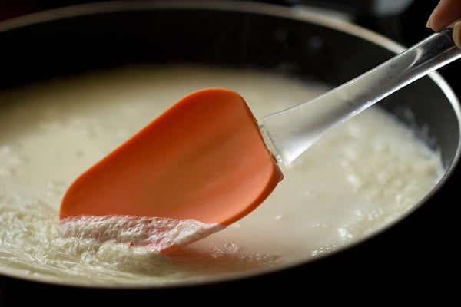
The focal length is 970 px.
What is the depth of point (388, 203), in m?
0.386
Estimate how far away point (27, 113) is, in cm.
46.4
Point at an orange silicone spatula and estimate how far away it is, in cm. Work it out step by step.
Location: (219, 158)
Edges: (62, 232), (456, 47)
Size in the image = √((456 - 62)² + (232 - 47)²) = 435 px
Real size ≈ 16.0 cm
Depth = focal length × real size / size in the image = 970 × 16.0 / 435 = 35.7 cm
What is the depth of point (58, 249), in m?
0.350
